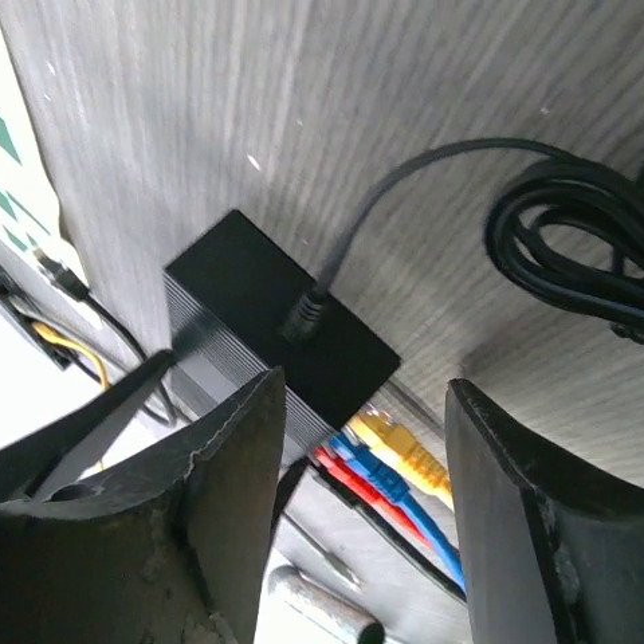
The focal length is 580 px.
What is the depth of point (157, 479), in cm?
8.2
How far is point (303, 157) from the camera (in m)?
0.129
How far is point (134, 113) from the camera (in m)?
0.166
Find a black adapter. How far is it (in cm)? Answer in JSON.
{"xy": [239, 282], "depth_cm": 15.7}
